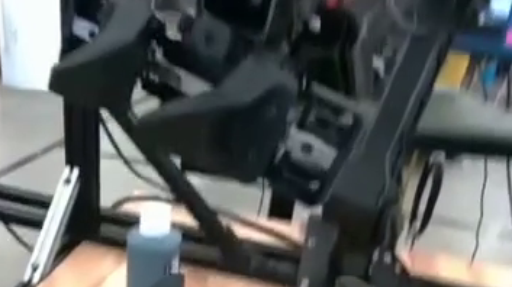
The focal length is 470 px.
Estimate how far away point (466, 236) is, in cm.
266.0
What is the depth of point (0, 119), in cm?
351.6
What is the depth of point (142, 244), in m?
0.409
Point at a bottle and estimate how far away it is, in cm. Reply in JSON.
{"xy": [153, 239], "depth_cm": 41.0}
